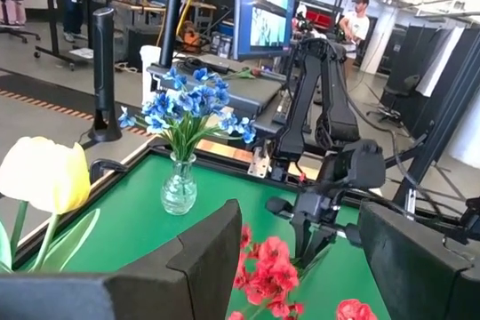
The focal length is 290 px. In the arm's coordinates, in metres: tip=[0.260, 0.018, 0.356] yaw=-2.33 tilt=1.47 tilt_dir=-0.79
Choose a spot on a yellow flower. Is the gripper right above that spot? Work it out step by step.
Yellow flower: pixel (44, 179)
Where the gripper would land: below the picture
Gap right in the picture ≈ -0.151 m
Gap up in the picture ≈ 0.072 m
Picture right, in the arm's axes = (cos(yaw), sin(yaw)) = (cos(-2.33), sin(-2.33)) = (-0.688, -0.725)
Picture up, in the arm's axes = (-sin(yaw), cos(yaw)) = (0.725, -0.688)
Move = gap right × picture right + gap up × picture up = -0.151 × (-0.688, -0.725) + 0.072 × (0.725, -0.688) = (0.156, 0.060) m
New position = tip + move = (0.260, 0.018) + (0.156, 0.060) = (0.416, 0.078) m
Distance to move = √(0.156² + 0.060²) = 0.167 m
Lined up (within 0.02 m)? 0.167 ≥ 0.02, so no
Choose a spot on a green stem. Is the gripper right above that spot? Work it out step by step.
Green stem: pixel (53, 221)
Where the gripper would land: below the picture
Gap right in the picture ≈ -0.144 m
Gap up in the picture ≈ 0.067 m
Picture right, in the arm's axes = (cos(yaw), sin(yaw)) = (cos(-2.33), sin(-2.33)) = (-0.688, -0.725)
Picture up, in the arm's axes = (-sin(yaw), cos(yaw)) = (0.725, -0.688)
Move = gap right × picture right + gap up × picture up = -0.144 × (-0.688, -0.725) + 0.067 × (0.725, -0.688) = (0.148, 0.058) m
New position = tip + move = (0.260, 0.018) + (0.148, 0.058) = (0.408, 0.076) m
Distance to move = √(0.148² + 0.058²) = 0.159 m
Lined up (within 0.02 m)? 0.159 ≥ 0.02, so no
